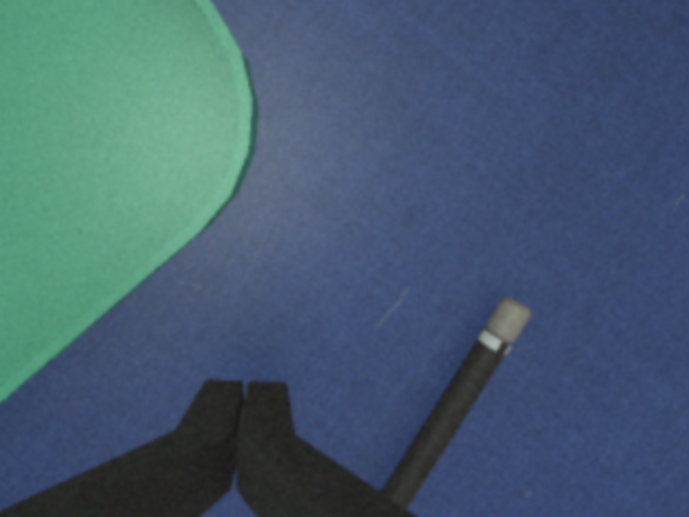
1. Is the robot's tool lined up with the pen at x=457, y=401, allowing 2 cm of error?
No
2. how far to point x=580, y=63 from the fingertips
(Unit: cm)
10.9 cm
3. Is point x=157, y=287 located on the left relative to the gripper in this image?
Yes
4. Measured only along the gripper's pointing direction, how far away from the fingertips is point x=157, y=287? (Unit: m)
0.013 m
